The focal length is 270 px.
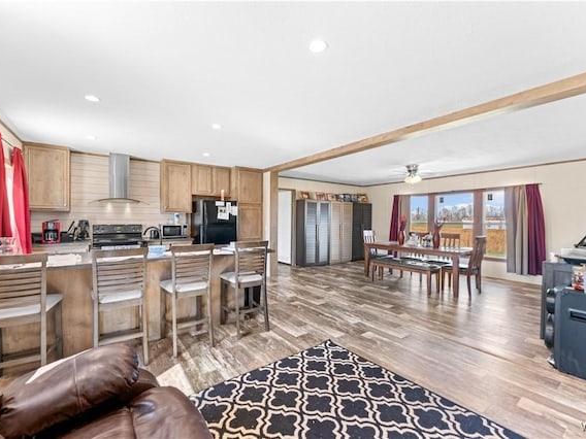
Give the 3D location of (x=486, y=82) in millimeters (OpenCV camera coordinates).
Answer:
(1535, -1081, 2138)

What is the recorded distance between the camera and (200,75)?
215 cm

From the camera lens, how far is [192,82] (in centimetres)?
227

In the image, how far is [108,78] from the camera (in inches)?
87.2

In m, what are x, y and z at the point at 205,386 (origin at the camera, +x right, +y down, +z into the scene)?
(-0.65, 1.26, 2.07)

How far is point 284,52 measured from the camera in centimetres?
181

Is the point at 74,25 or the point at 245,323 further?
the point at 245,323

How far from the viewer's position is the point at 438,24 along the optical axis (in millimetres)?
1528

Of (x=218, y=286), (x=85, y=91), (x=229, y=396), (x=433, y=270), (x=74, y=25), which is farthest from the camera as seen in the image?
(x=433, y=270)

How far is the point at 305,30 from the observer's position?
1604 millimetres

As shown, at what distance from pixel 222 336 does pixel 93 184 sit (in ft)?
12.0

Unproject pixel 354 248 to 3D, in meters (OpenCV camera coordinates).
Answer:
(1.82, 0.87, 8.01)

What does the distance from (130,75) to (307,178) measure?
5453 millimetres

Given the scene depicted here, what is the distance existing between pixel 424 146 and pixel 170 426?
4308 mm

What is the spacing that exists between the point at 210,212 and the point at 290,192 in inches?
105

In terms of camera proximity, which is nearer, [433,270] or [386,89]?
[386,89]

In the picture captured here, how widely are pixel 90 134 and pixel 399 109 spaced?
151 inches

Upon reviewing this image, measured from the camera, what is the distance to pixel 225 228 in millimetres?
5340

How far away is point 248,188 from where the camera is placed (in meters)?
5.82

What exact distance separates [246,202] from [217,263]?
267cm

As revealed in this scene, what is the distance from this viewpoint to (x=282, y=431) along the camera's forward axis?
64.3 inches

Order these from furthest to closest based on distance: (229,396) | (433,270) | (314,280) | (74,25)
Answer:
(314,280), (433,270), (229,396), (74,25)

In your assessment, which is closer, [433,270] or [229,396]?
[229,396]
